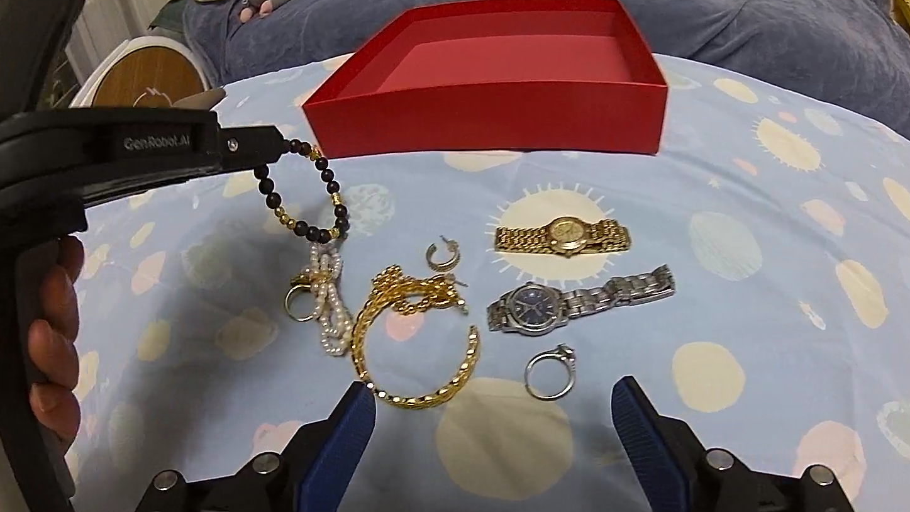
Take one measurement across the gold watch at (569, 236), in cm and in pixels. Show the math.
True span ≈ 6.9 cm
Opposite edges: (495, 236), (629, 236)
Span in the image = 629 - 495 = 134 px
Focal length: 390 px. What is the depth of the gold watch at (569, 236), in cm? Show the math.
Distance = focal length * true span / span in the image = 390 * 6.9 / 134 = 20.1 cm
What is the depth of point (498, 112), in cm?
21.8
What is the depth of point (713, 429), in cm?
12.7
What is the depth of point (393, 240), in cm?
20.5
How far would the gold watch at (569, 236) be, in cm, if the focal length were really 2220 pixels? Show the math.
Distance = focal length * true span / span in the image = 2220 * 6.9 / 134 = 114.3 cm
